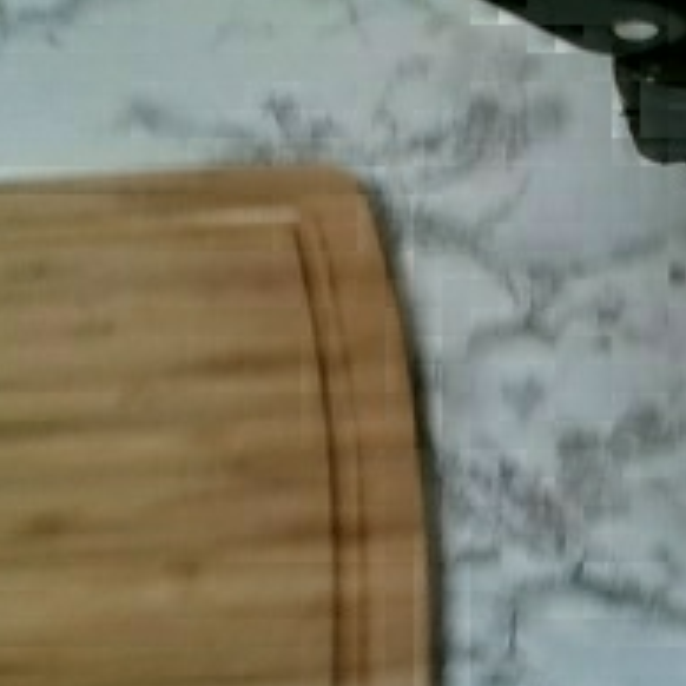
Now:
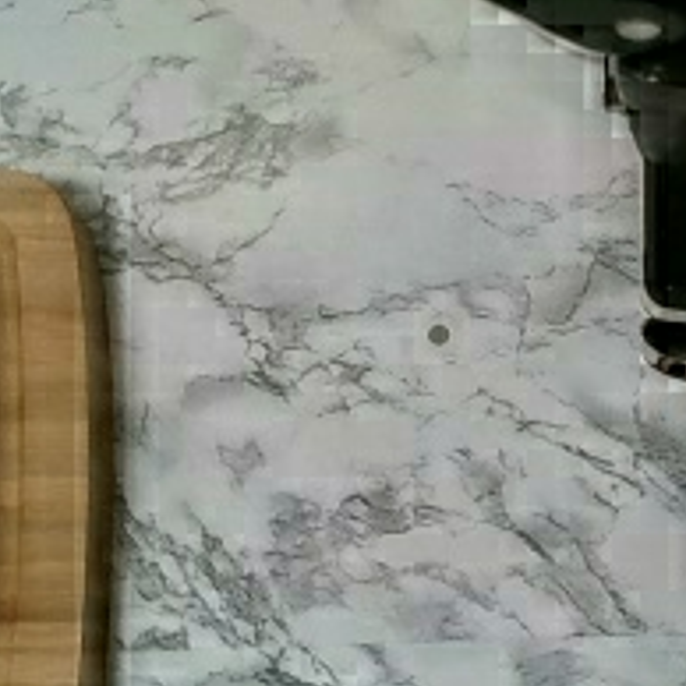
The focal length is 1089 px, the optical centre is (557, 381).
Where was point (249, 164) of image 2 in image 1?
[494, 148]
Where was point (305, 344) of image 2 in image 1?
[564, 294]
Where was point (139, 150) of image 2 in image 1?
[400, 144]
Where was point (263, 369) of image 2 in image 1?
[531, 318]
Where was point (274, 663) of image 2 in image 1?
[577, 569]
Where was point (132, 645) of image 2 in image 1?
[455, 563]
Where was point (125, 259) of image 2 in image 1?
[404, 234]
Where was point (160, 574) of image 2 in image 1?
[469, 501]
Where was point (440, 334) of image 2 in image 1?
[678, 275]
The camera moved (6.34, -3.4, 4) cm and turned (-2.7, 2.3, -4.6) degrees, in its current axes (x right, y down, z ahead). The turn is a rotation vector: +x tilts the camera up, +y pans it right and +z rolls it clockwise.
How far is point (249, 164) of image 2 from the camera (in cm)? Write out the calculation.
In image 1: (494, 148)
Lens distortion: small
With the camera's turn undone = (494, 148) rotated by (2.7, -2.3, 4.6) degrees = (470, 87)
Shift in x = 470 - 249 = 221 px
Pixels from centre = 470 - 557 = -87 px
Depth = (focal length · move right - pixels from centre · move ahead) / shift = (1089 · 6.34 - (-87) · 4) / 221 = (6904.26 - (-348)) / 221 = 7252.26 / 221 = 32.8 cm
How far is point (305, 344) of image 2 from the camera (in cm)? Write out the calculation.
In image 1: (564, 294)
Lens distortion: small
With the camera's turn undone = (564, 294) rotated by (2.7, -2.3, 4.6) degrees = (529, 241)
Shift in x = 529 - 305 = 224 px
Pixels from centre = 529 - 557 = -28 px
Depth = (focal length · move right - pixels from centre · move ahead) / shift = (1089 · 6.34 - (-28) · 4) / 224 = (6904.26 - (-112)) / 224 = 7016.26 / 224 = 31.3 cm
